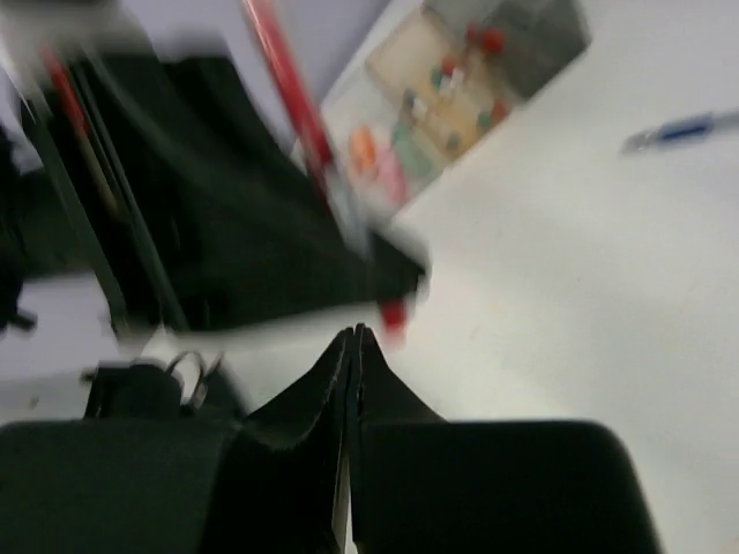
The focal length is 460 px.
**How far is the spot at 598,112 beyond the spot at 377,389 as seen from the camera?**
I'd say 26.4 cm.

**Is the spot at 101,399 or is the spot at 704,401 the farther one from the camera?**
The spot at 101,399, it's more distant.

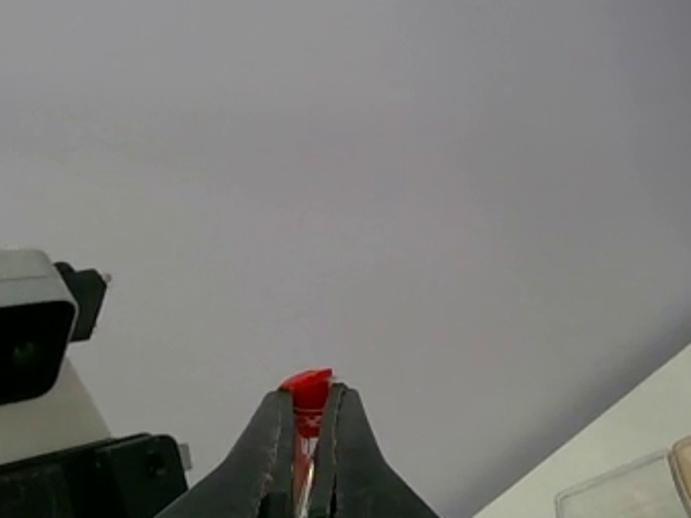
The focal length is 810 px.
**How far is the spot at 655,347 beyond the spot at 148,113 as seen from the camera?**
I'd say 11.3 cm.

